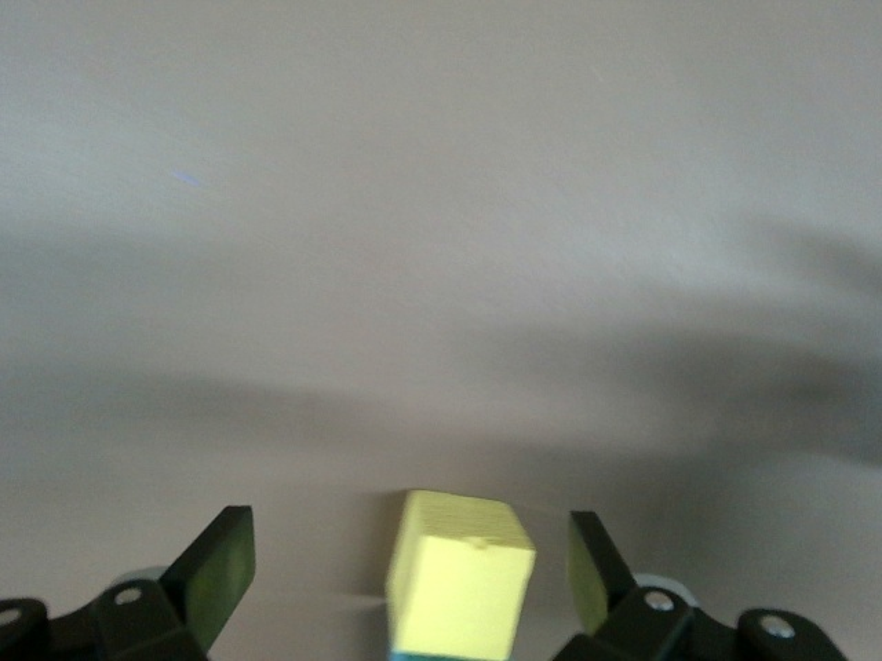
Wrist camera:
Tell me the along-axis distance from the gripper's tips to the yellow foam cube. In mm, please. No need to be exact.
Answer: around 82 millimetres
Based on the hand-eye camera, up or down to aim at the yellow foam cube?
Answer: down
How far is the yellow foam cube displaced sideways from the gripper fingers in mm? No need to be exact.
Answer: right 18 millimetres
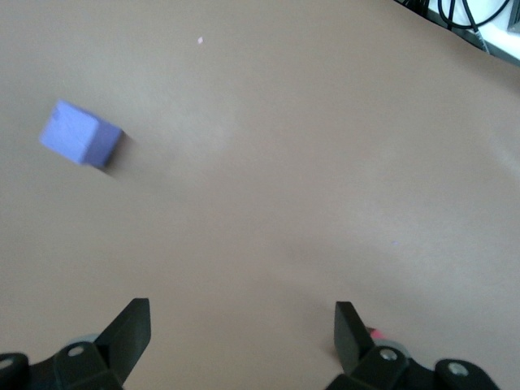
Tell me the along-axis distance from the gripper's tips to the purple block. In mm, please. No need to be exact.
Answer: around 244 millimetres
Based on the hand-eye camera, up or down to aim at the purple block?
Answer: up
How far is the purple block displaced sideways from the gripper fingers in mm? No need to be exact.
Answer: left 228 millimetres
